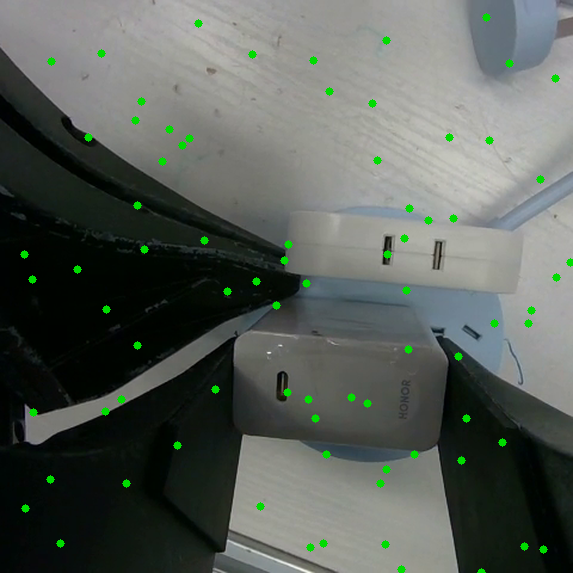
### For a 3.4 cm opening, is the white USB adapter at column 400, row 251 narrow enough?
yes

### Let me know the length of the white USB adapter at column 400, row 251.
6.1 cm

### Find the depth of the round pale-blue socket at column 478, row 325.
18.2 cm

